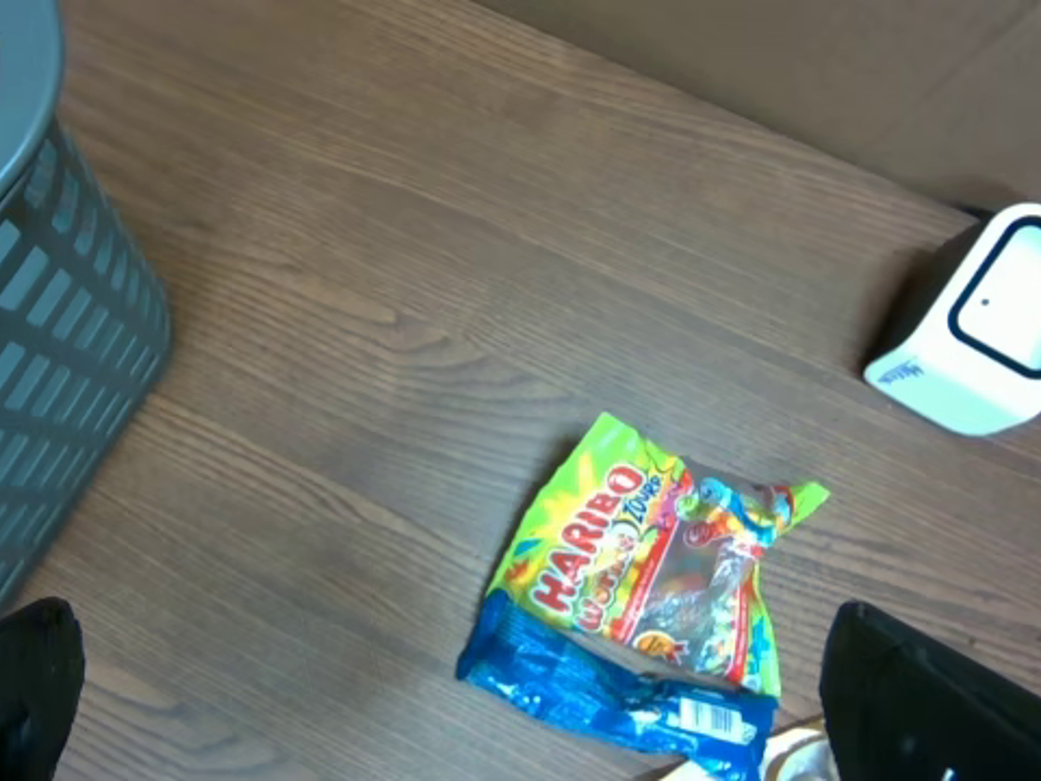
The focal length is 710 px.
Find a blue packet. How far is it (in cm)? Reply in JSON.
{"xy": [649, 714], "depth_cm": 40.2}
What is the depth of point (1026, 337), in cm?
42.1
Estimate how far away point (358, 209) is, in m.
0.50
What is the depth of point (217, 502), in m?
0.46
